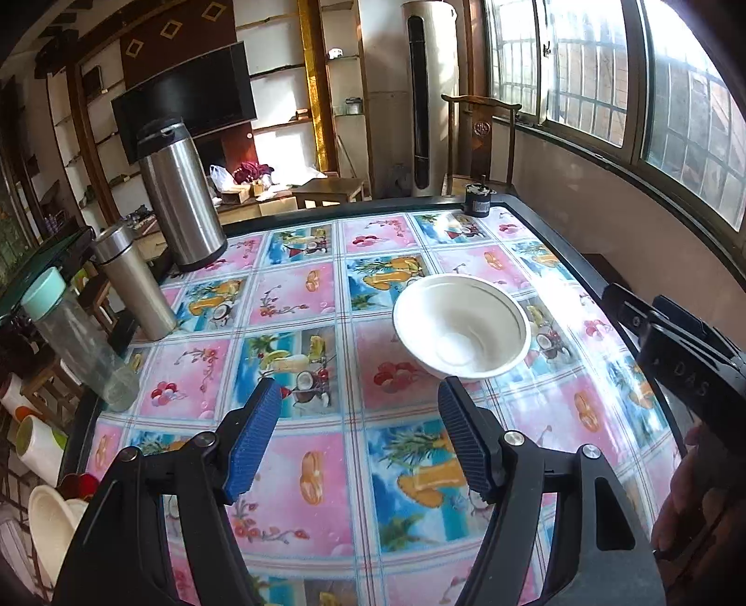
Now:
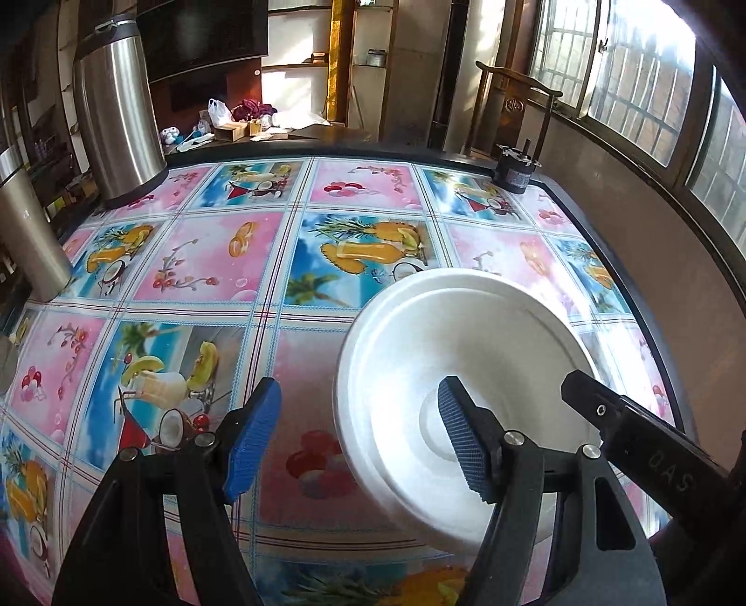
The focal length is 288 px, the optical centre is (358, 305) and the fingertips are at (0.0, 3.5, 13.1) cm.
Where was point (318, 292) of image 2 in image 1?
[368, 302]
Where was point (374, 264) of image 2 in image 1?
[395, 283]
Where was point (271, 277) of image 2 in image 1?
[339, 298]
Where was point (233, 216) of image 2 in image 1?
[299, 268]
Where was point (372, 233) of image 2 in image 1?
[390, 266]
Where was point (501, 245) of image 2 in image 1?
[471, 257]
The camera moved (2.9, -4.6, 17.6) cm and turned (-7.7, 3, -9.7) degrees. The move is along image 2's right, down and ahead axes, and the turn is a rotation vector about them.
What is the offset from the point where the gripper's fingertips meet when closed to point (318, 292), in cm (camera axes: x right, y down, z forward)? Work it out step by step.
In image 1: (368, 302)
Lens distortion: small
Without the rotation = (368, 302) rotated by (7.7, -3, 9.7) degrees = (357, 264)
Shift in x = 357 - 318 = 39 px
Pixels from centre = 357 - 358 = -1 px
Depth = (focal length × move right - pixels from centre × move ahead) / shift = (288 × 2.9 - (-1) × 17.6) / 39 = (835.2 - (-17.6)) / 39 = 852.8 / 39 = 21.9 cm
Right of the camera = (x - centre x) × depth / focal length = (318 - 358) × 21.9 / 288 = -3.0 cm
Down from the camera = (y - centre y) × depth / focal length = (292 - 305) × 21.9 / 288 = -1.0 cm
From the fingertips = (right, down, depth) - fingertips = (-3.0, -1.0, 21.9) - (0.0, 3.5, 13.1) = (-3.0, -4.5, 8.8) cm
Would the fingertips close on that exact spot? no
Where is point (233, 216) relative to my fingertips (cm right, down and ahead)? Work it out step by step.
In image 1: (299, 268)
Lens distortion: too large to triangulate
Depth by eye ≈ 27.9 cm
Right of the camera ≈ -13.4 cm
Down from the camera ≈ -9.6 cm
From the fingertips = (right, down, depth) - fingertips = (-13.4, -9.6, 27.9) - (0.0, 3.5, 13.1) = (-13.4, -13.1, 14.8) cm
Would the fingertips close on that exact spot? no
